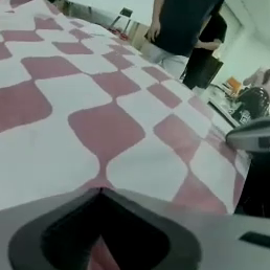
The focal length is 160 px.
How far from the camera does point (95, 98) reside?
7.75 inches

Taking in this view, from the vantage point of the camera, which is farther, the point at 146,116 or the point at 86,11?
the point at 86,11

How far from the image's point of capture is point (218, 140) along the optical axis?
0.289 metres

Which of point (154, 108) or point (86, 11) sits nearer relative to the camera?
point (154, 108)

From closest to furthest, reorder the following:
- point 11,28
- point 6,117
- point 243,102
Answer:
1. point 6,117
2. point 11,28
3. point 243,102

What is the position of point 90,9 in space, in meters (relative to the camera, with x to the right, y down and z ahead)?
(-0.556, -1.776, 1.736)

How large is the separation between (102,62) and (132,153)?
21.4 centimetres

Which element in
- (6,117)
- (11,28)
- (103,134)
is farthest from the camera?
(11,28)

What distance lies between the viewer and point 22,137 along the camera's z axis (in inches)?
4.35

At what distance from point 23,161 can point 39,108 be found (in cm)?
6.4

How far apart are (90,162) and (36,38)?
0.935ft

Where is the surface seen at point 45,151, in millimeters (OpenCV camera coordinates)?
(-72, 15, 116)

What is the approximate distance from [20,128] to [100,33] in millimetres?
501

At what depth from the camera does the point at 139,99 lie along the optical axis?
25.2cm

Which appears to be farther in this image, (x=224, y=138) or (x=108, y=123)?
(x=224, y=138)

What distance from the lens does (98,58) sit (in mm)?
289

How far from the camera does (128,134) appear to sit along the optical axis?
181mm

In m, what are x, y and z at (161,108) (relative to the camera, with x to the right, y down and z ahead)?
(0.046, -0.044, 0.266)

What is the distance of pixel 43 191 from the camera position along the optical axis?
96 mm

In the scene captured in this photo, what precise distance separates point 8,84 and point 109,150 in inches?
5.36

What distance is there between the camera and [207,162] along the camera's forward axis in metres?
0.223

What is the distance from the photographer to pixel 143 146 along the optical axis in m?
0.179

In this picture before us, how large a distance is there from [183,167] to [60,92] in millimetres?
173
